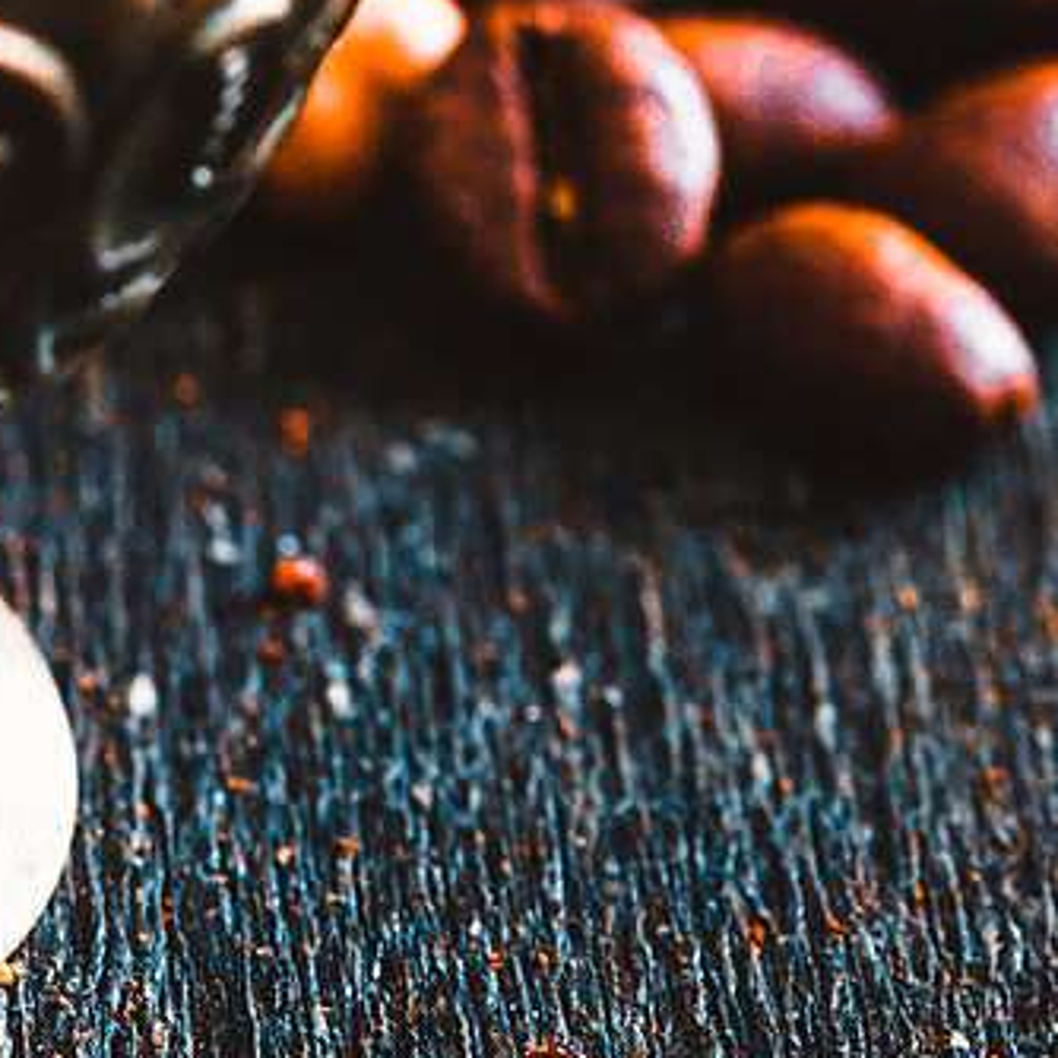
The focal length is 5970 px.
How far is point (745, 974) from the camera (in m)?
0.181
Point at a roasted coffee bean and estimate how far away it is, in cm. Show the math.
Location: (860, 340)
Opposite edges: (711, 270), (1027, 410)
Apparent span = √((1027 - 711)² + (410 - 270)²) = 346 px
Physical span ≈ 1.2 cm
Distance from the camera = focal length · physical span / apparent span = 5970 · 1.2 / 346 = 20.7 cm
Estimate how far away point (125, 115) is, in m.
0.157
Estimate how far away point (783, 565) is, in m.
0.198
